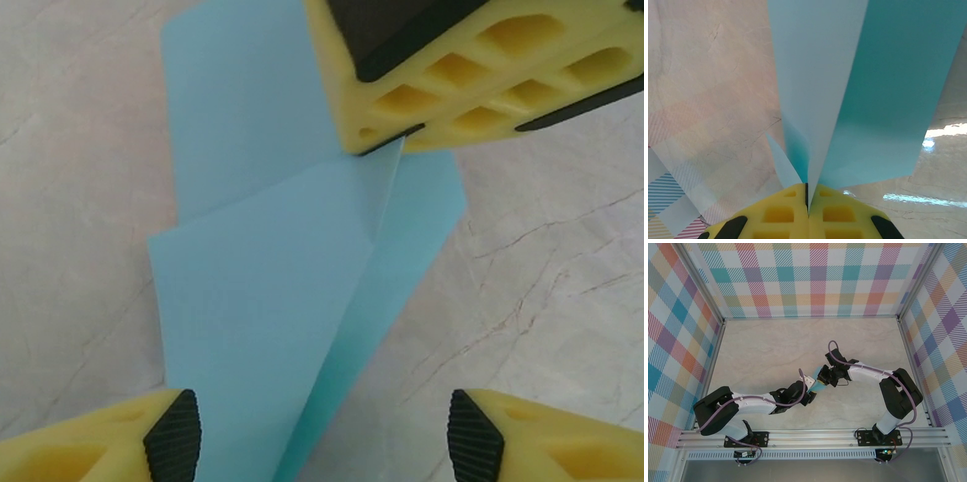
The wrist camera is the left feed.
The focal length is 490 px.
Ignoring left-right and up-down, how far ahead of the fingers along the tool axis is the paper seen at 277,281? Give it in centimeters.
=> Close to 5.2 cm.
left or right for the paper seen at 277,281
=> I'd say left.
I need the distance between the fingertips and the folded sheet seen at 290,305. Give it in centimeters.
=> My estimate: 4.8 cm.
